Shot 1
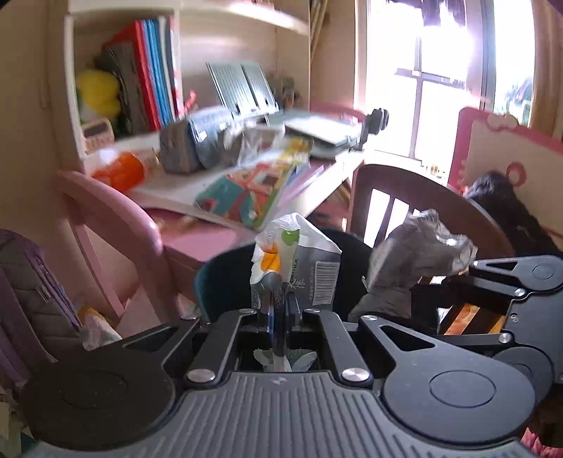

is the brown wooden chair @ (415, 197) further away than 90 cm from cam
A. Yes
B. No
B
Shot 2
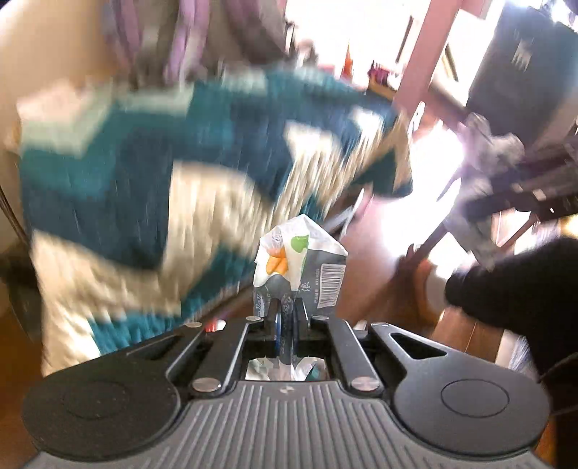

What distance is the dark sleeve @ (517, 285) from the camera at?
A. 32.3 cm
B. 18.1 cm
A
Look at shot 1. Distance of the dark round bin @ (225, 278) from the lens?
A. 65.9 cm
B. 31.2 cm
B
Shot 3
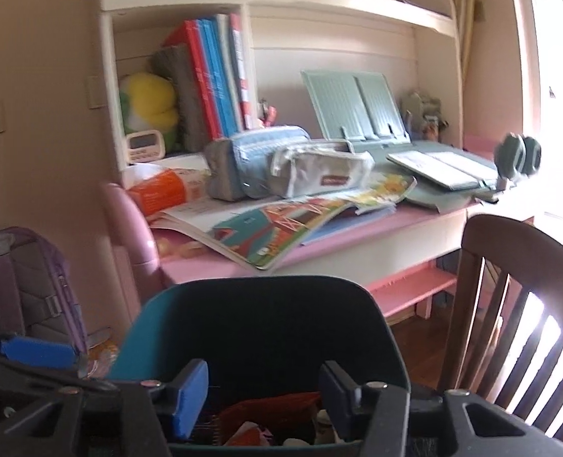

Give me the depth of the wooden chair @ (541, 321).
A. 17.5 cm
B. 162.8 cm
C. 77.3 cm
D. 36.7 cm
D
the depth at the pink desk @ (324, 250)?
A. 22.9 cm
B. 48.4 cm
B
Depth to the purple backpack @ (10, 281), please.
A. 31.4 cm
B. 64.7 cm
B
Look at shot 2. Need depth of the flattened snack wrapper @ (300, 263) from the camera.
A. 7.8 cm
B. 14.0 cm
B
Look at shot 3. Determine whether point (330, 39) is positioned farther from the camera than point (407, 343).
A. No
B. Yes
A
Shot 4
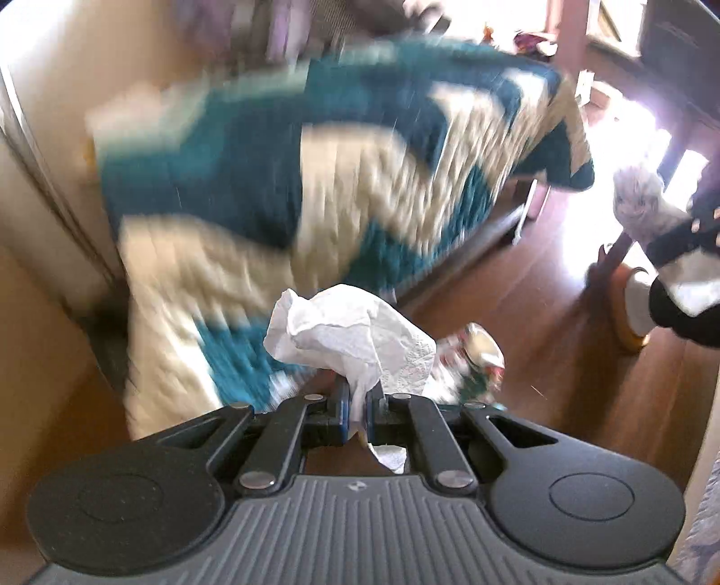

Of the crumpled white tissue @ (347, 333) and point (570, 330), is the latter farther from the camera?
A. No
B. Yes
B
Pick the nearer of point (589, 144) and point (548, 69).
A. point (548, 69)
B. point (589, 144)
A
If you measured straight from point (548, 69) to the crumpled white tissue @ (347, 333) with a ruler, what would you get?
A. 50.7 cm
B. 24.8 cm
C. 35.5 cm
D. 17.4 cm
A
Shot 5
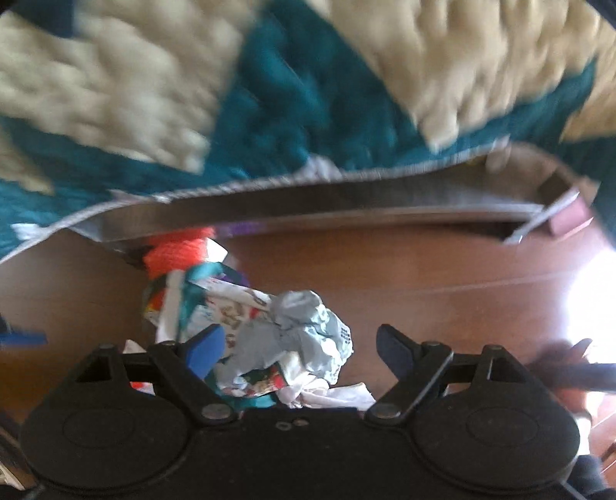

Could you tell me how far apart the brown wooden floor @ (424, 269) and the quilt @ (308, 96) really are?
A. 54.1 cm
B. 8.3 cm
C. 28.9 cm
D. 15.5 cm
C
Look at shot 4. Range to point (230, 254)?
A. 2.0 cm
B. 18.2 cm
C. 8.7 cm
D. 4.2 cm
B
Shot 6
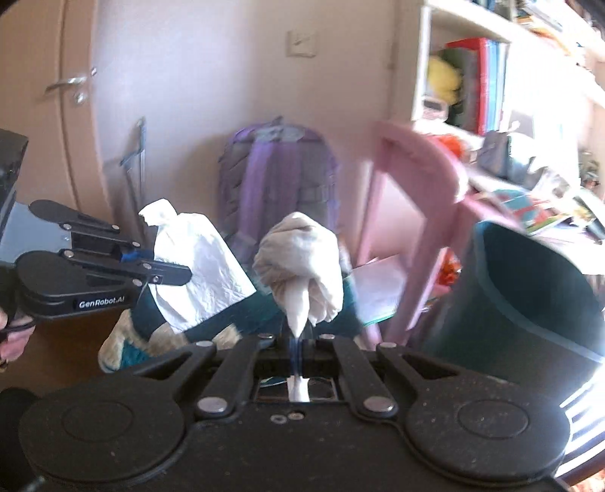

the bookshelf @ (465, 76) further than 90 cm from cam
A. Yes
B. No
B
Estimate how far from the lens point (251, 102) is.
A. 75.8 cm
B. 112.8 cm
A
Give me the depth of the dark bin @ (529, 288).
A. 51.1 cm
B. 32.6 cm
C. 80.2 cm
B
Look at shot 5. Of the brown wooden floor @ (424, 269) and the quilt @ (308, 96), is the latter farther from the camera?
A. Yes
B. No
B
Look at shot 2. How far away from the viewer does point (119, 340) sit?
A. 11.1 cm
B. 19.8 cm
B
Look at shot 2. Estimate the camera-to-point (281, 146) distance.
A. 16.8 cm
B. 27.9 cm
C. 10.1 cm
B
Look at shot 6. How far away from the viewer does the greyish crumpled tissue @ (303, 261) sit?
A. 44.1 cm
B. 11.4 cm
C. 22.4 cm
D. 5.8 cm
B
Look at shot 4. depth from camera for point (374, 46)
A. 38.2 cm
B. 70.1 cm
A
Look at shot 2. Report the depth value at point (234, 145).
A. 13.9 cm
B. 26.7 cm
B
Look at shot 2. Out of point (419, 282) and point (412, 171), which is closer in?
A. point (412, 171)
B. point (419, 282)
A
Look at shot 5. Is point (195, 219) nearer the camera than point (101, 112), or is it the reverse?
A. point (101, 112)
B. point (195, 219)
A
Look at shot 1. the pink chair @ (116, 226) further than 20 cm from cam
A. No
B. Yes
B
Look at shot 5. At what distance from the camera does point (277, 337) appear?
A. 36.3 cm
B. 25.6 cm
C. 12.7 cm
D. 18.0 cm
B
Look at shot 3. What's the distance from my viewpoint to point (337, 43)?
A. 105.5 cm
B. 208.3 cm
A
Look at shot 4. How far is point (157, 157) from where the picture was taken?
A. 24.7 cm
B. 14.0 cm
A
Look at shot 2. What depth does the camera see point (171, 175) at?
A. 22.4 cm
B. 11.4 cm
A
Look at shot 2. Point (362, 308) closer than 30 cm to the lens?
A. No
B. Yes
A
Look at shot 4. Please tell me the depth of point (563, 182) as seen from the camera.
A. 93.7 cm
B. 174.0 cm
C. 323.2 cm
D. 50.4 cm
D
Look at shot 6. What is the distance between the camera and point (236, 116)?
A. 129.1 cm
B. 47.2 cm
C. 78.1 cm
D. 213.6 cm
C
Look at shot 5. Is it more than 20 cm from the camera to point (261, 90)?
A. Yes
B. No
B
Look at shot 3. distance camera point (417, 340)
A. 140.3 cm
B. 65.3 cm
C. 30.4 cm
A
